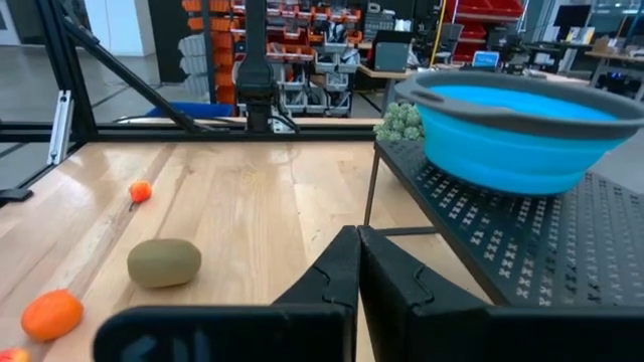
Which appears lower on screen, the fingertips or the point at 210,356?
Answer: The point at 210,356
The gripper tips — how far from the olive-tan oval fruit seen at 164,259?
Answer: Approx. 11.3 inches
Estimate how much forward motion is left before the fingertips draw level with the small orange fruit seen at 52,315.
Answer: Approx. 4.9 inches
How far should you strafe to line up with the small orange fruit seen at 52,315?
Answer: 9.7 inches to the left
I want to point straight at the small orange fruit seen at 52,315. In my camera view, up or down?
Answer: Down
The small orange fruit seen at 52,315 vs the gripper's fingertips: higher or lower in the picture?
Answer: Lower
